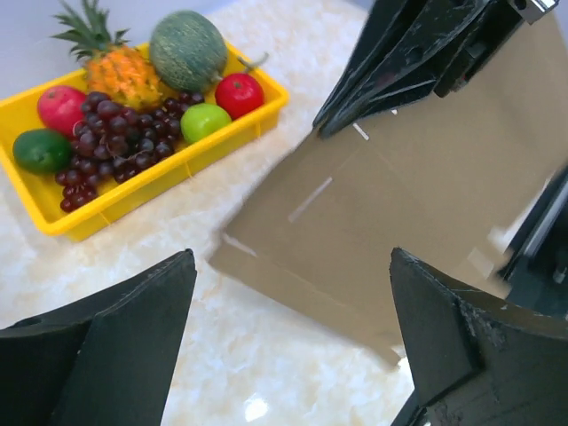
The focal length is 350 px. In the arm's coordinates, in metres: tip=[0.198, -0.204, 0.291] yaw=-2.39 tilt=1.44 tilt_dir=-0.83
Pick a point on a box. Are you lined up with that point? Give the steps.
Box: pixel (290, 252)
Going straight down, the gripper lands at: (279, 365)
Gap right in the picture ~ 0.006 m
Gap up in the picture ~ 0.071 m
Picture right, in the arm's axes = (cos(yaw), sin(yaw)) = (cos(-2.39), sin(-2.39)) = (-0.731, -0.683)
Picture up, in the arm's axes = (-sin(yaw), cos(yaw)) = (0.683, -0.731)
Move = gap right * picture right + gap up * picture up = 0.006 * (-0.731, -0.683) + 0.071 * (0.683, -0.731) = (0.044, -0.056) m
Goal = tip + move = (0.198, -0.204) + (0.044, -0.056) = (0.242, -0.260) m
Length of the move = sqrt(0.044**2 + (-0.056)**2) = 0.071 m
Lined up (within 0.02 m)? 0.071 >= 0.02, so no
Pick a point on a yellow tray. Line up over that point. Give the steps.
Yellow tray: pixel (38, 191)
Going straight down, the gripper lands at: (279, 365)
Gap right in the picture ~ -0.317 m
Gap up in the picture ~ 0.196 m
Picture right, in the arm's axes = (cos(yaw), sin(yaw)) = (cos(-2.39), sin(-2.39)) = (-0.731, -0.683)
Picture up, in the arm's axes = (-sin(yaw), cos(yaw)) = (0.683, -0.731)
Move = gap right * picture right + gap up * picture up = -0.317 * (-0.731, -0.683) + 0.196 * (0.683, -0.731) = (0.366, 0.073) m
Goal = tip + move = (0.198, -0.204) + (0.366, 0.073) = (0.564, -0.131) m
Length of the move = sqrt(0.366**2 + 0.073**2) = 0.373 m
Lined up already (within 0.02 m)? 0.373 >= 0.02, so no
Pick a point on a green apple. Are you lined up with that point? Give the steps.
Green apple: pixel (204, 119)
Going straight down, the gripper lands at: (279, 365)
Gap right in the picture ~ -0.111 m
Gap up in the picture ~ 0.303 m
Picture right, in the arm's axes = (cos(yaw), sin(yaw)) = (cos(-2.39), sin(-2.39)) = (-0.731, -0.683)
Picture up, in the arm's axes = (-sin(yaw), cos(yaw)) = (0.683, -0.731)
Move = gap right * picture right + gap up * picture up = -0.111 * (-0.731, -0.683) + 0.303 * (0.683, -0.731) = (0.288, -0.146) m
Goal = tip + move = (0.198, -0.204) + (0.288, -0.146) = (0.486, -0.350) m
Length of the move = sqrt(0.288**2 + (-0.146)**2) = 0.323 m
Lined up (within 0.02 m)? 0.323 >= 0.02, so no
